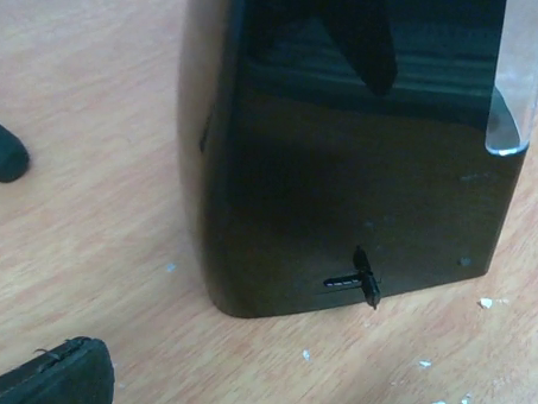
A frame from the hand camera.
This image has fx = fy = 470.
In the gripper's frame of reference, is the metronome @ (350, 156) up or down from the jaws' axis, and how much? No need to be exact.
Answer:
It's 3 centimeters up.
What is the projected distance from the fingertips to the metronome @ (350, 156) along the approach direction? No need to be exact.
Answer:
Roughly 4 centimeters.
